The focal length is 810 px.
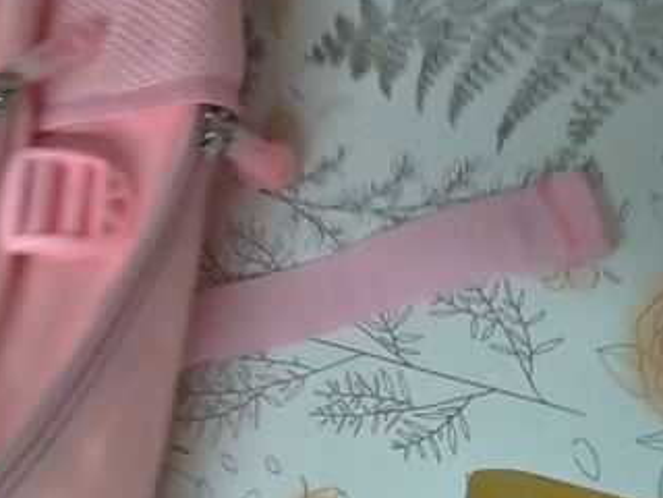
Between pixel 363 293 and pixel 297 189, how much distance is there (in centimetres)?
4.6

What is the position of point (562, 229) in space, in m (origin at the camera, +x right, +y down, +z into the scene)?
(0.066, -0.006, 0.246)

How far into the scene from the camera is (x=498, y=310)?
0.246 meters

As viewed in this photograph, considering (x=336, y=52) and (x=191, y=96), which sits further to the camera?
(x=336, y=52)

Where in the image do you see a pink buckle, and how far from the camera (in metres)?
(61, 204), 0.232 metres

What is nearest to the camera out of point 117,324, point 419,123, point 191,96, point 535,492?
point 535,492

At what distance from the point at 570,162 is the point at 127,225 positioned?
133 millimetres

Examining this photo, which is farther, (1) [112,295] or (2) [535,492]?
(1) [112,295]

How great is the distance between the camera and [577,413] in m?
0.230

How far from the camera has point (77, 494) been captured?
213 mm

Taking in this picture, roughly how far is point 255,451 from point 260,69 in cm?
14.0

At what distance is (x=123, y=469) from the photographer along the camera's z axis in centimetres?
22.4

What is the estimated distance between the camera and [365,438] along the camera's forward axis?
0.248m

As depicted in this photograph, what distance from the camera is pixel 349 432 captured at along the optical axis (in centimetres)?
25.0

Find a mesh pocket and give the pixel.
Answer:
(166,19)

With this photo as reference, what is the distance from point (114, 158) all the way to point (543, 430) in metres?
0.146

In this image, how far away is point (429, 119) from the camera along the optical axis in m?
0.274

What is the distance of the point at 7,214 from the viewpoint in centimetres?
22.8

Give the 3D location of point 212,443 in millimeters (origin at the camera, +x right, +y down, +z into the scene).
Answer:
(-39, 63, 265)
